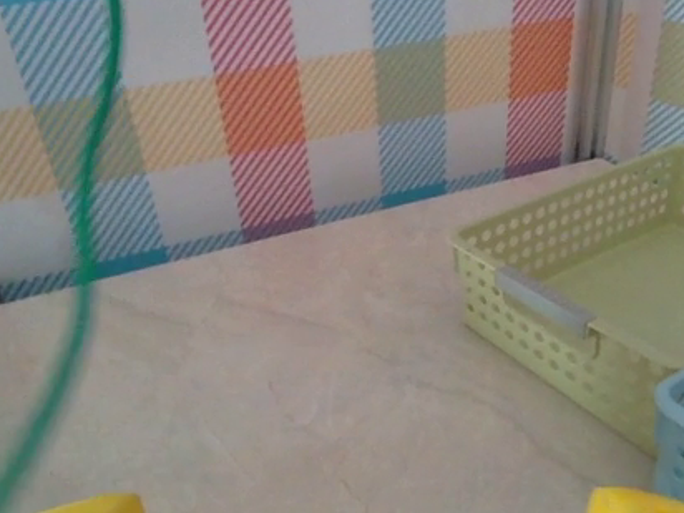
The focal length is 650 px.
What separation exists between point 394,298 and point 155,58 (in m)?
0.325

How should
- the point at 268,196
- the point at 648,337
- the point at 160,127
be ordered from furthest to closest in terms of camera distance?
1. the point at 268,196
2. the point at 160,127
3. the point at 648,337

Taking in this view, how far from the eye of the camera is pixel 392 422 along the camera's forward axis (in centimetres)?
43.9

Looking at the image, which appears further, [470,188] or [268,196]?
[470,188]

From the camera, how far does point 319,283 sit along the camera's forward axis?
0.606 meters

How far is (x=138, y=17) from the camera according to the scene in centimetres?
61.4

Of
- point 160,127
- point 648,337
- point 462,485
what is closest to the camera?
point 462,485

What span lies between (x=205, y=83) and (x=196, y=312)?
238 millimetres

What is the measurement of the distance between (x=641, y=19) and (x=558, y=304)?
496mm

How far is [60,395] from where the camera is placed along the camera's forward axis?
0.494 metres

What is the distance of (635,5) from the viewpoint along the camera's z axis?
2.439 ft

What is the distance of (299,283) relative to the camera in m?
0.609

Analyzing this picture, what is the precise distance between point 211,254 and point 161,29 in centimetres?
22.1

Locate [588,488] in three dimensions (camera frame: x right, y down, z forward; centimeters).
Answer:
(14.5, 13.7, 37.6)

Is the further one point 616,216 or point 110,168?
point 110,168

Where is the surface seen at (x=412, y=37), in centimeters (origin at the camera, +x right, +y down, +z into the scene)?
(7.7, -23.9, 72.0)

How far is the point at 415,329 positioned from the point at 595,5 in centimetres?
48.8

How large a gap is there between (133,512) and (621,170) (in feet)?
1.859

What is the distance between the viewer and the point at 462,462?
1.321 feet

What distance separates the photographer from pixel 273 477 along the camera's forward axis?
16.03 inches

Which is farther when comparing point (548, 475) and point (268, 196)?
point (268, 196)

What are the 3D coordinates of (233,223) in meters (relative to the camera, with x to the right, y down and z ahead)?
(-0.122, -0.037, 0.741)

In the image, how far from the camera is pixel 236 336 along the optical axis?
1.779ft
